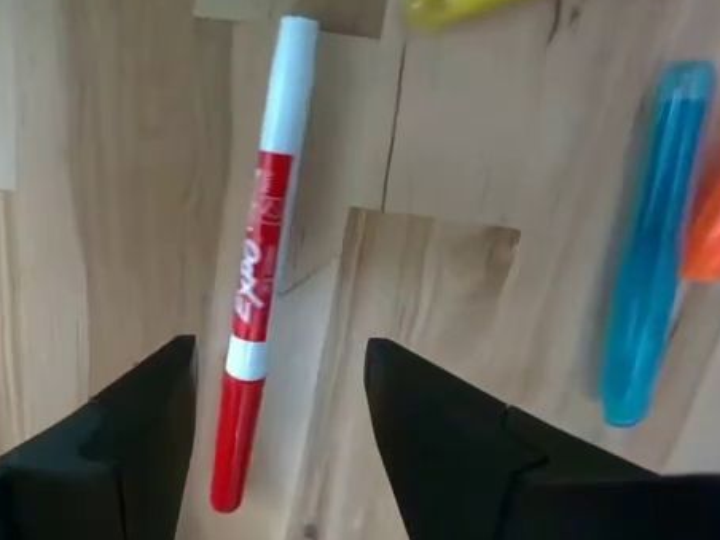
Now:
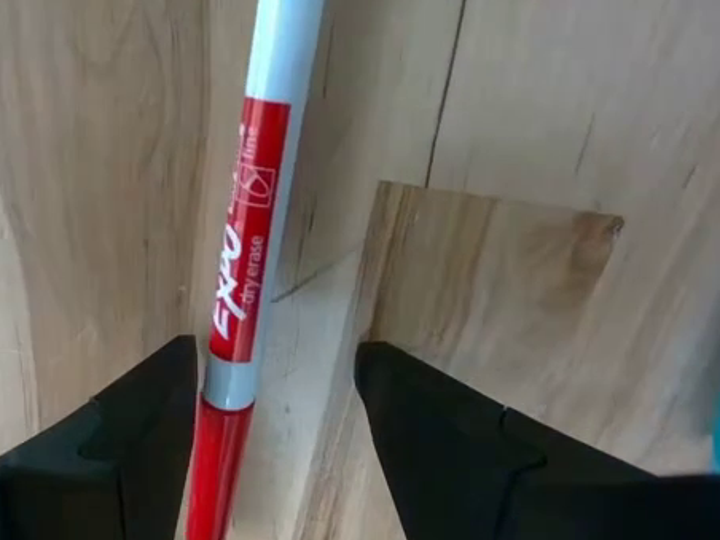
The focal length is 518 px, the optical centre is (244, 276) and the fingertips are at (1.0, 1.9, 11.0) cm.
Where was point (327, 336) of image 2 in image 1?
[317, 323]
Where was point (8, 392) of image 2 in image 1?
[64, 383]
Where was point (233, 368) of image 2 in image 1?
[250, 346]
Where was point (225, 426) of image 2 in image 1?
[243, 394]
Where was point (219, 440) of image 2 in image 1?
[238, 406]
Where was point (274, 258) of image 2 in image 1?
[282, 262]
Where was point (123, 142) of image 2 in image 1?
[168, 183]
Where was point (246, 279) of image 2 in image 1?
[263, 277]
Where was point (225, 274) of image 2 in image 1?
[246, 275]
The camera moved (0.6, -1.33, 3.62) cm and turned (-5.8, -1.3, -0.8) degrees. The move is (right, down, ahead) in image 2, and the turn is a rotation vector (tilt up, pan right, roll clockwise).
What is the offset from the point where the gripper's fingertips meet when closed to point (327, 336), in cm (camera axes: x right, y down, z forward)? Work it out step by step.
Match in image 1: (317, 323)
Lens distortion: small
Without the rotation = (317, 323) rotated by (5.8, 1.3, 0.8) degrees = (328, 272)
Shift in y = 272 − 336 = -64 px
Pixels from centre = 272 − 276 = -4 px
Depth = (focal length × move down − pixels from centre × move ahead) ÷ shift = (518 × (-1.33) − (-4) × 3.62) ÷ (-64) = (-688.94 − (-14.48)) ÷ (-64) = -674.46 ÷ (-64) = 10.5 cm
Right of the camera = (x − centre x) × depth ÷ focal length = (327 − 244) × 10.5 ÷ 518 = 1.7 cm
Down from the camera = (y − centre y) × depth ÷ focal length = (336 − 276) × 10.5 ÷ 518 = 1.2 cm
Offset = (right, down, depth) − fingertips = (1.7, 1.2, 10.5) − (1.0, 1.9, 11.0) = (0.7, -0.7, -0.5) cm
Would closing now pinch that exact spot? yes
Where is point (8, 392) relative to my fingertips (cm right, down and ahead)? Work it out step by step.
Match in image 1: (64, 383)
Lens distortion: small
Without the rotation = (64, 383) rotated by (5.8, 1.3, 0.8) degrees = (79, 326)
Shift in x = 79 − 8 = 71 px
Pixels from centre = 79 − 244 = -165 px
Depth = (focal length × move right − pixels from centre × move ahead) ÷ shift = (518 × 0.6 − (-165) × 3.62) ÷ 71 = (310.8 − (-597.3)) ÷ 71 = 908.1 ÷ 71 = 12.8 cm
Right of the camera = (x − centre x) × depth ÷ focal length = (8 − 244) × 12.8 ÷ 518 = -5.8 cm
Down from the camera = (y − centre y) × depth ÷ focal length = (392 − 276) × 12.8 ÷ 518 = 2.9 cm
Offset = (right, down, depth) − fingertips = (-5.8, 2.9, 12.8) − (1.0, 1.9, 11.0) = (-6.8, 1.0, 1.8) cm
Would closing now pinch that exact spot? no
